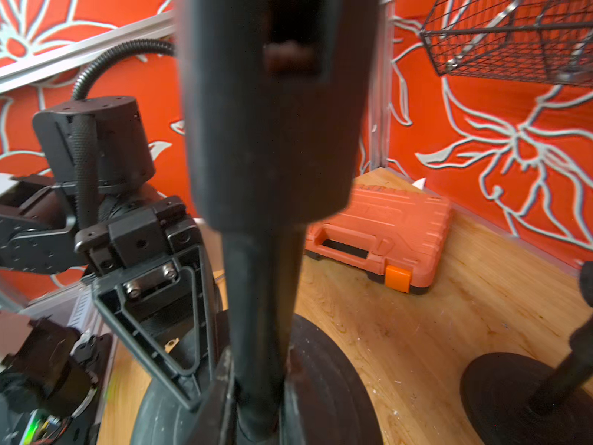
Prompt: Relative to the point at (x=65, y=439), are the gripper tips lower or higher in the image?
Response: Higher.

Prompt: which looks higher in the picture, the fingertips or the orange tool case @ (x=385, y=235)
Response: The orange tool case @ (x=385, y=235).

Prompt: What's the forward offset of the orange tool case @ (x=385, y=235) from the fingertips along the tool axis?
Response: Approx. 30.6 centimeters.

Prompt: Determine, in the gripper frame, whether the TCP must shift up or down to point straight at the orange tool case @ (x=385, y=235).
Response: Down.

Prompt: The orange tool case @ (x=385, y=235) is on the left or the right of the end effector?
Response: Right.

